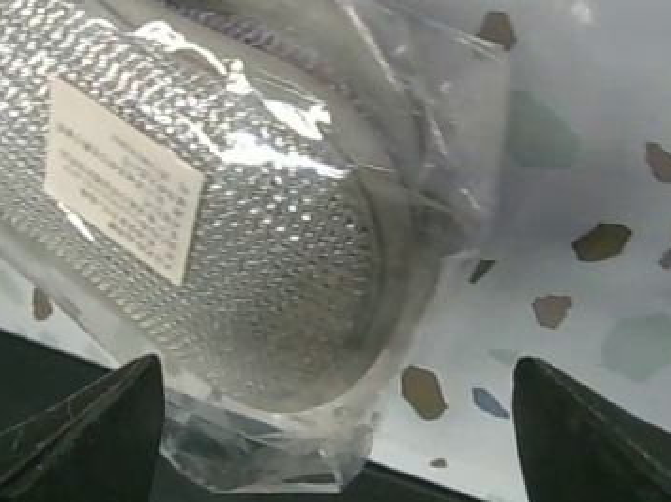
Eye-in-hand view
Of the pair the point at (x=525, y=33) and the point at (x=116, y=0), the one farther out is the point at (x=525, y=33).
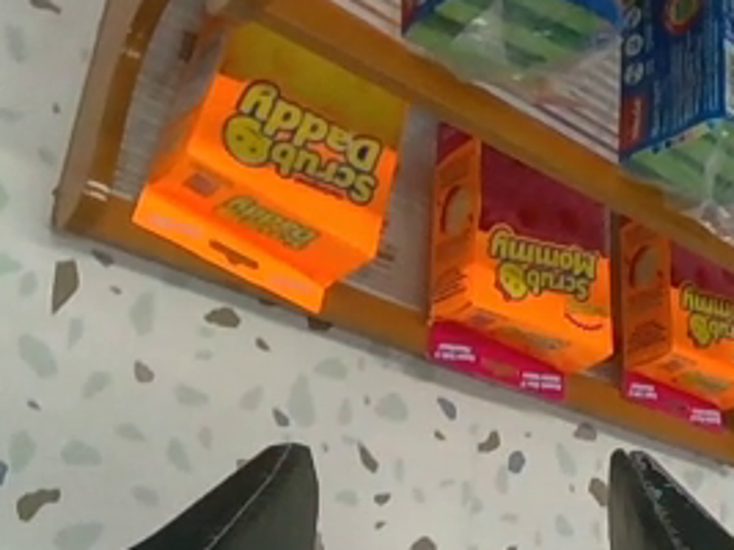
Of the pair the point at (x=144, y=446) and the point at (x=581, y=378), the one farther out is the point at (x=581, y=378).
